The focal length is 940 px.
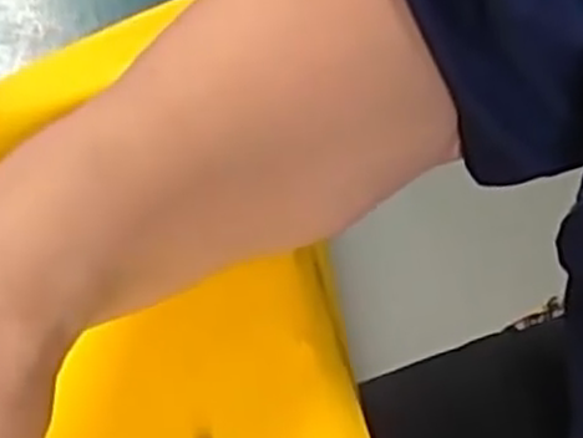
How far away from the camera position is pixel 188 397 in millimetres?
280

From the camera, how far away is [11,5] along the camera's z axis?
1.191ft

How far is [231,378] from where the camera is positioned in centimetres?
28.6

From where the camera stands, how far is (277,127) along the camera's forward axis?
26.0cm

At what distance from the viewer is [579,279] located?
0.949ft

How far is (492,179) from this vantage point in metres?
0.341

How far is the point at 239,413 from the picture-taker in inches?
11.11

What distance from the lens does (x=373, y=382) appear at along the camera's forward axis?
49.4 cm

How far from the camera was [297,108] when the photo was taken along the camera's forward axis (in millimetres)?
266
